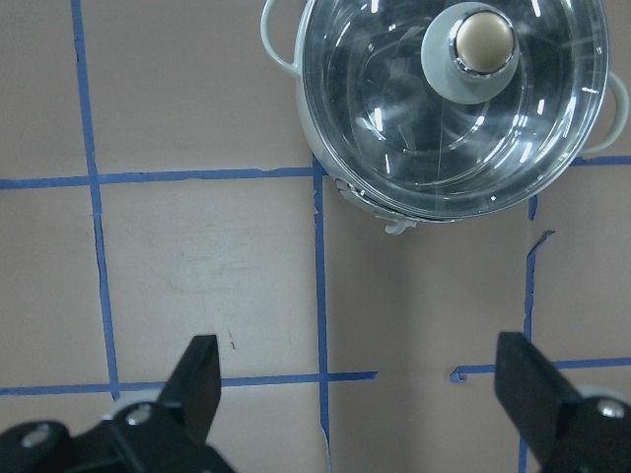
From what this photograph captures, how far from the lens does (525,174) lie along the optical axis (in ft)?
1.231

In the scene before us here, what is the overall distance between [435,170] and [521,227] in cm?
18.3

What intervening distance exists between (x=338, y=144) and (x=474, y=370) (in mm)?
330

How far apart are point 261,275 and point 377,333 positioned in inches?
5.79

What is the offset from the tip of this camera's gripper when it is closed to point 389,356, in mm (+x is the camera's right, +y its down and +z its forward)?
(65, 101, 371)

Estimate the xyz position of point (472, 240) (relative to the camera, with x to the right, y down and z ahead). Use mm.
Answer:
(167, 7, 517)

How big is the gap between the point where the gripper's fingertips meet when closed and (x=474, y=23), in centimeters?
24.0

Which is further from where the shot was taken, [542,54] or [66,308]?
[66,308]

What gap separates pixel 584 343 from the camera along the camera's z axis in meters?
0.538

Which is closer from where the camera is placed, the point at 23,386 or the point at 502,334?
the point at 502,334

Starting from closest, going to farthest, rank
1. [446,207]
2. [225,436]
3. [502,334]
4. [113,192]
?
[502,334]
[446,207]
[113,192]
[225,436]

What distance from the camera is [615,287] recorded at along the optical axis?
0.531 meters

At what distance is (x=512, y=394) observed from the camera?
0.133 metres

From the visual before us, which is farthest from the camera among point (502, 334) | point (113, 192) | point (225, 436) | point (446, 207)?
point (225, 436)

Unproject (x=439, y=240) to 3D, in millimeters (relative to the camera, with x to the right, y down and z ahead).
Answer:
(129, 7, 515)

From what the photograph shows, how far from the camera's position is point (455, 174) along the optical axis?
392 millimetres

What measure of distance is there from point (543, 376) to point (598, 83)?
1.111 ft

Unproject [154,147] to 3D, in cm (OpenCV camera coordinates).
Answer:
(-18.0, -9.3, 48.9)

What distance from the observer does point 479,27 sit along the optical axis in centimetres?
29.7

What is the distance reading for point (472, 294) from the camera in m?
0.525

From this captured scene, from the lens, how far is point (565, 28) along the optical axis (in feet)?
1.209

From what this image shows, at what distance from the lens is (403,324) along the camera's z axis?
52.6 cm

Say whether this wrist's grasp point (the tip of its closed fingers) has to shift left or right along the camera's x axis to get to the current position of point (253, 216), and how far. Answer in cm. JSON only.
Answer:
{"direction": "left", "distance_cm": 8.8}

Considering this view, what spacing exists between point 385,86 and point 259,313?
0.922ft

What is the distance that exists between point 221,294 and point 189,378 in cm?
40.7

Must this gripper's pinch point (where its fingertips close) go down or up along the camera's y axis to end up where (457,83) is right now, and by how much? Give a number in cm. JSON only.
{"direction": "up", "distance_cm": 14.3}

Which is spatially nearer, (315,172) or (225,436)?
(315,172)
